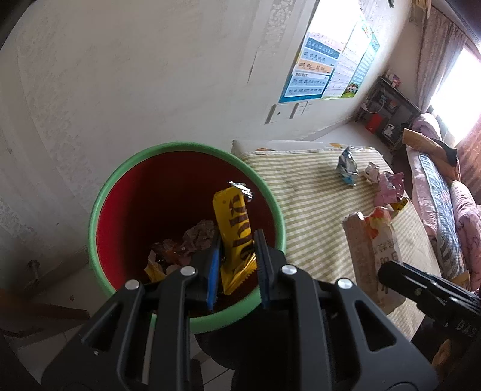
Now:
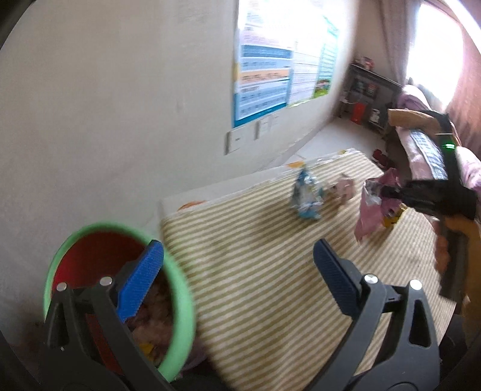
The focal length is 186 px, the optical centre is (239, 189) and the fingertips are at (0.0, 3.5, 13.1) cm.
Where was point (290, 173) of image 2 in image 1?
[332, 149]
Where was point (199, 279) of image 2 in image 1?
[279, 205]
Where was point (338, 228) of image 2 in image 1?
[365, 197]
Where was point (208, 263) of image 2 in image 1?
[285, 195]
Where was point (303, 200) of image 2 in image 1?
[347, 169]
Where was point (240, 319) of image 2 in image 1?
[308, 242]
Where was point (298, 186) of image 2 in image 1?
[342, 159]
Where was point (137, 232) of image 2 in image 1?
[233, 156]
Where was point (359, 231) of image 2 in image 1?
[380, 203]
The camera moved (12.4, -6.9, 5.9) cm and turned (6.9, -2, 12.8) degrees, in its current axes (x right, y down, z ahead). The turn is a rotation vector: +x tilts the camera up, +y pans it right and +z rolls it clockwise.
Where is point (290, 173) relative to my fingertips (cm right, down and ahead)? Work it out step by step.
Match in image 1: (332, 149)
Lens distortion: too large to triangulate
Depth: about 36.1 cm
Right of the camera: about 10.2 cm
Down from the camera: about -3.3 cm
From the fingertips = (right, down, depth) - fingertips = (10.2, -3.3, 36.1) - (0.0, 3.5, 13.1) = (10.2, -6.8, 23.0) cm
Between the fingers? no
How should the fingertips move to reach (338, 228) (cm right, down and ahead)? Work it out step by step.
Match in image 1: (365, 197)
Lens distortion: too large to triangulate
Depth: about 27.0 cm
Right of the camera: about 16.5 cm
Down from the camera: about 6.4 cm
From the fingertips = (right, down, depth) - fingertips = (16.5, 6.4, 27.0) - (0.0, 3.5, 13.1) = (16.5, 2.9, 13.9) cm
Between the fingers? no
